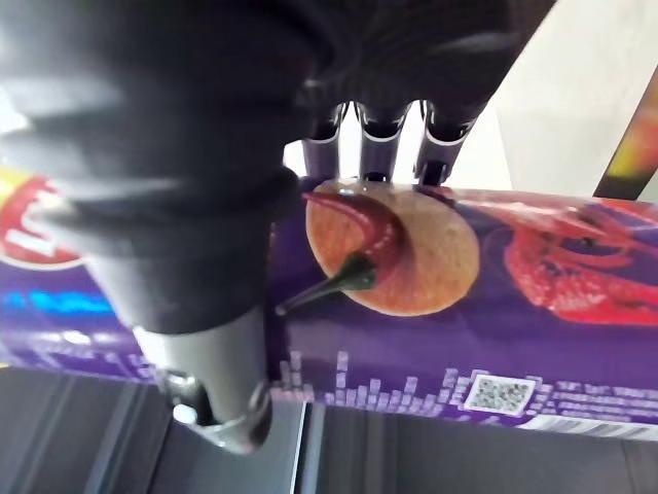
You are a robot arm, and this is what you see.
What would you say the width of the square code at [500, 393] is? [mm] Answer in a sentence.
Edge to edge, the square code at [500, 393] spans 16 mm.
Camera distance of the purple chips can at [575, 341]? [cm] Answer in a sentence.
From the lens, the purple chips can at [575, 341] is about 8.0 cm away.
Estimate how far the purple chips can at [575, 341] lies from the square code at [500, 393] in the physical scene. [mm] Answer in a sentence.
Measured point to point, the square code at [500, 393] and the purple chips can at [575, 341] are 23 mm apart.
